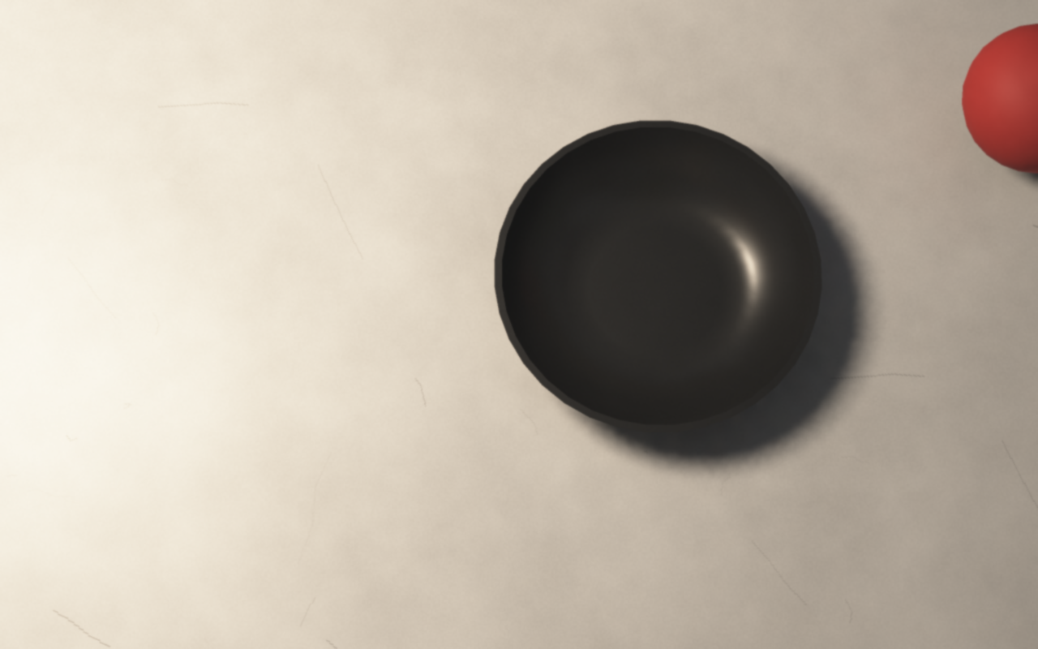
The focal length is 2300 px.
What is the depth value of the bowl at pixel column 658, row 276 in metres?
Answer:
0.931 meters
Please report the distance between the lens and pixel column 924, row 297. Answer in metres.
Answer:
0.932 meters
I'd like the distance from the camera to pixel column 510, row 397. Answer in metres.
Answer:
0.920 meters
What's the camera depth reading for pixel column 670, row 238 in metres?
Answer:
0.935 meters
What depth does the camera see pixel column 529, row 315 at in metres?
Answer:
0.915 meters
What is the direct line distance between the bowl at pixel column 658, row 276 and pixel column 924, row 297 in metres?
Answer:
0.109 meters
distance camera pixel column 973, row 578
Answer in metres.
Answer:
0.900 meters
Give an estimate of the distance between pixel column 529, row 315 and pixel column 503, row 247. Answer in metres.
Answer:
0.029 meters
